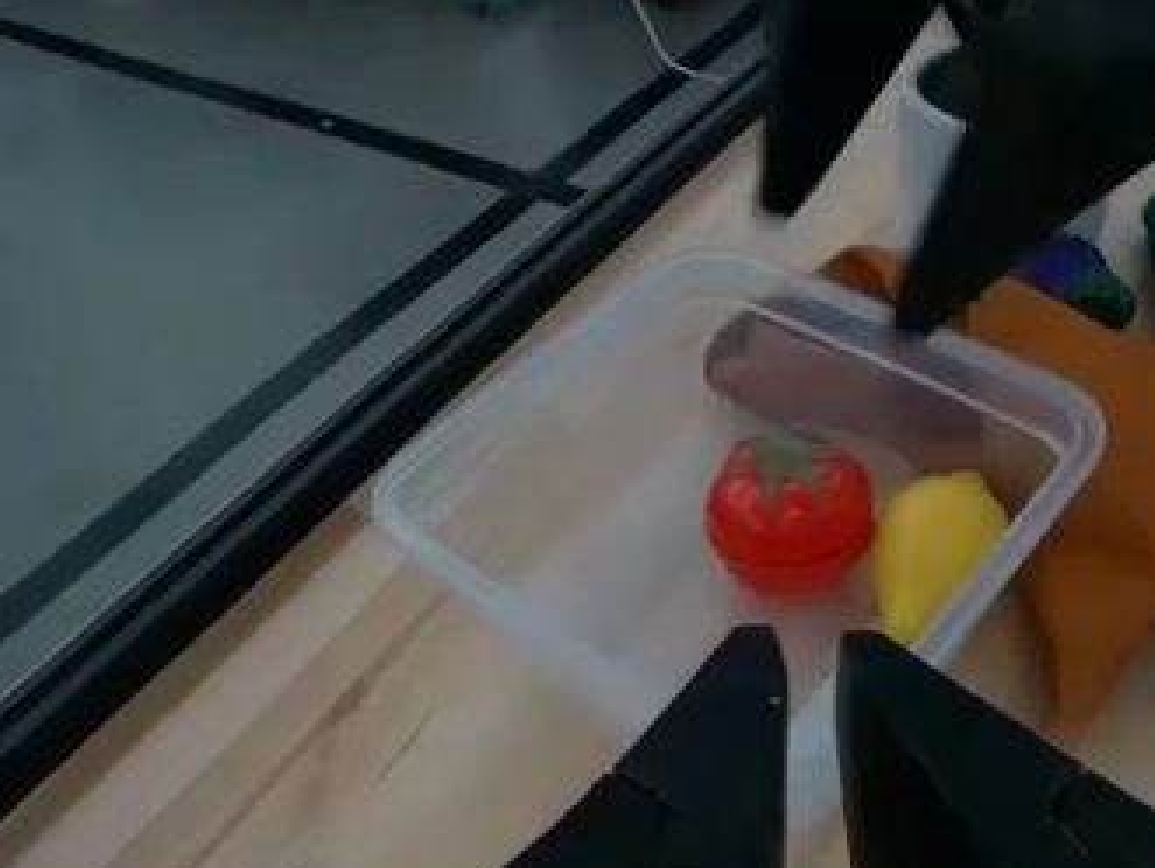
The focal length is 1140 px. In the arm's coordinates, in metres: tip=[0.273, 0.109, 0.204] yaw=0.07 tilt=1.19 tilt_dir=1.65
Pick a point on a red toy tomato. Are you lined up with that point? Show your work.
Red toy tomato: pixel (789, 498)
Spot straight below the gripper: below the image
Gap right in the image ≈ 0.008 m
Gap up in the image ≈ 0.190 m
Image right, in the arm's axes = (cos(yaw), sin(yaw)) = (cos(0.07), sin(0.07)) = (0.998, 0.070)
Image up, in the arm's axes = (-sin(yaw), cos(yaw)) = (-0.070, 0.998)
Move = gap right · image right + gap up · image up = 0.008 · (0.998, 0.070) + 0.190 · (-0.070, 0.998) = (-0.005, 0.190) m
New position = tip + move = (0.273, 0.109) + (-0.005, 0.190) = (0.268, 0.299) m
Length of the move = √((-0.005)² + 0.190²) = 0.190 m
Lined up (within 0.02 m)? 0.190 ≥ 0.02, so no
